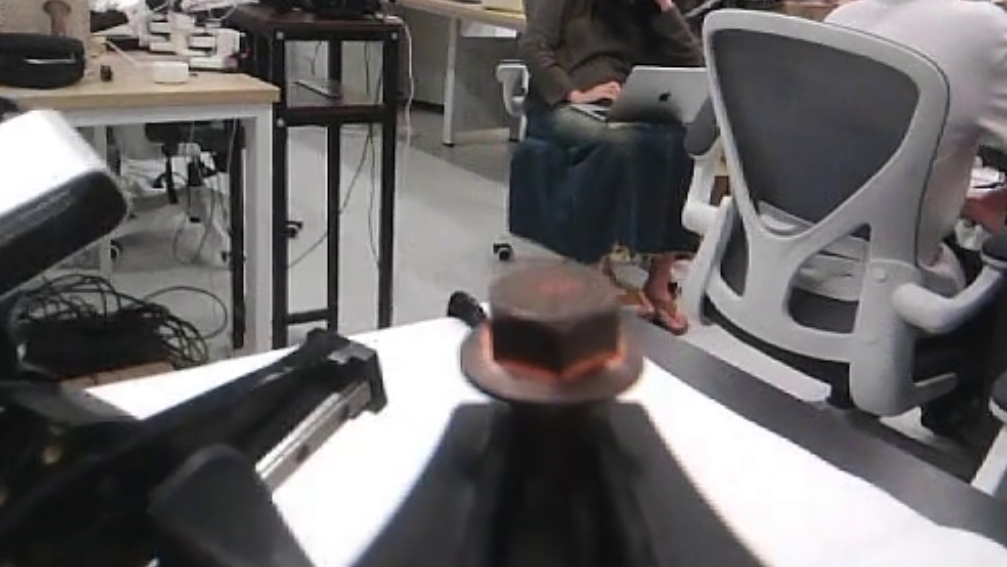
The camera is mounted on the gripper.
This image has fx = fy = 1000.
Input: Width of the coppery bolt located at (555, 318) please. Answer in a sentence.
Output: My estimate is 14 mm.
